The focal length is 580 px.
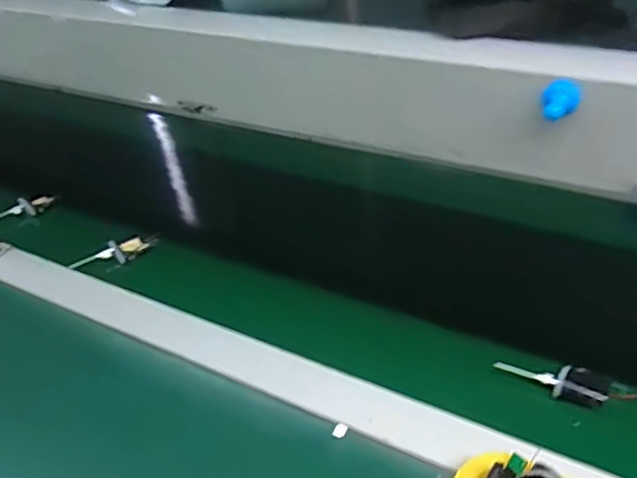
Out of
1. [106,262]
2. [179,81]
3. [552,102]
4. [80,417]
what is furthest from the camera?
[179,81]

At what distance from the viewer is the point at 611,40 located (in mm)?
326

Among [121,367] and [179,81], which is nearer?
[121,367]

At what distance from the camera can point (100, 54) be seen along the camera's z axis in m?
1.111

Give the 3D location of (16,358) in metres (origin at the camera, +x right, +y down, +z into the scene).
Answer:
(-0.300, 0.119, 0.590)

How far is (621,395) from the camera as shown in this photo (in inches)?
19.50

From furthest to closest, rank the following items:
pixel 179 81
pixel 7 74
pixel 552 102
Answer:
1. pixel 179 81
2. pixel 7 74
3. pixel 552 102

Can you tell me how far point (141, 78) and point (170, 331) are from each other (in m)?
0.750

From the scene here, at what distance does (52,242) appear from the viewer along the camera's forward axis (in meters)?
0.912

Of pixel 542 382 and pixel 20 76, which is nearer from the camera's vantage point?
pixel 542 382

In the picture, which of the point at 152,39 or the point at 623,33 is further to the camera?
the point at 152,39

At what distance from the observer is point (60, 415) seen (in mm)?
573

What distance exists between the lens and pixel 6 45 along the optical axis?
0.892 metres

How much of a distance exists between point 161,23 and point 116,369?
336mm

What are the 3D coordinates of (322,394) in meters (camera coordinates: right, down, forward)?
(0.004, 0.156, 0.579)

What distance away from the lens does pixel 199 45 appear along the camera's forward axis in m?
1.222

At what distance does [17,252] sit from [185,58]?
0.599 metres

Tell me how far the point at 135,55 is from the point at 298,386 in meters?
0.856

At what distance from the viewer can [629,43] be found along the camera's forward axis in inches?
12.72

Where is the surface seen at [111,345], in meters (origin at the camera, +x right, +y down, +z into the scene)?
(-0.207, 0.106, 0.588)

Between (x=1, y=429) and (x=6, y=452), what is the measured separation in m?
0.022

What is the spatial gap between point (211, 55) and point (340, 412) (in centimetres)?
91.6

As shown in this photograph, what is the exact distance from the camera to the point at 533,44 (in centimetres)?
34.6
